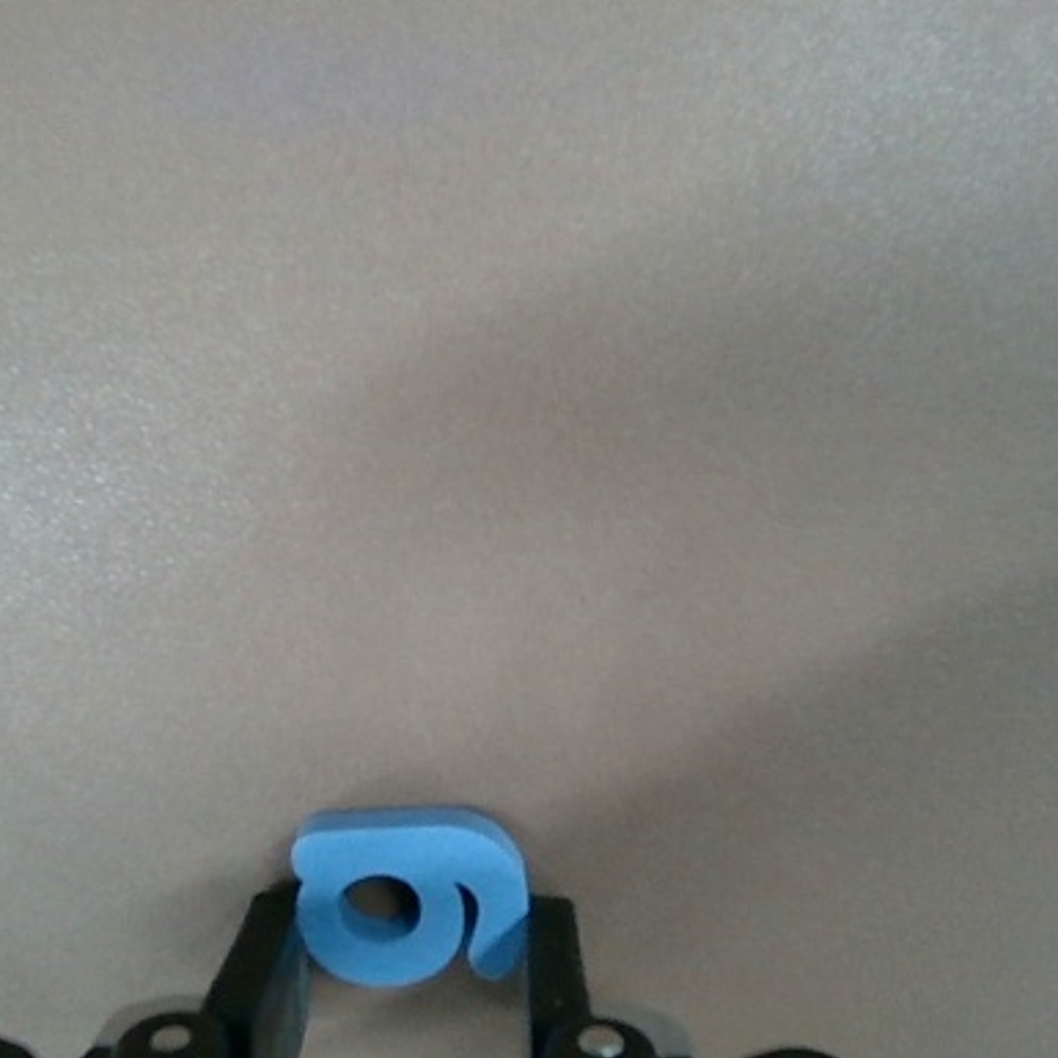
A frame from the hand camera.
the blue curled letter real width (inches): 1.3
